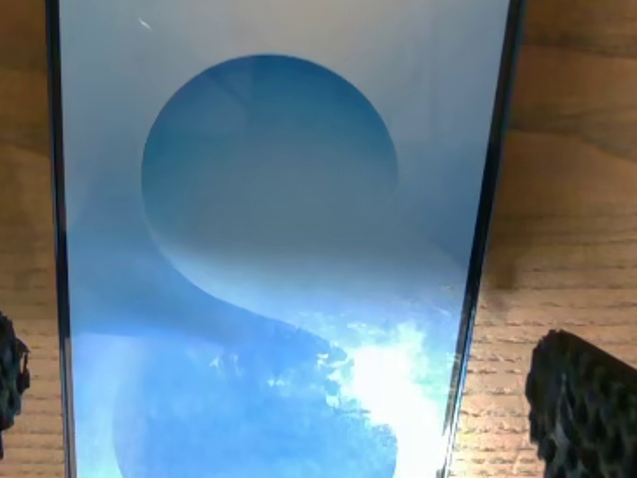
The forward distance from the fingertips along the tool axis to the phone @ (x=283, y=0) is 2.1 centimeters.
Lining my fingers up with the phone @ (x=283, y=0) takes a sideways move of 0.2 centimeters right.
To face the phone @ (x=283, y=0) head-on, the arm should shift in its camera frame up.
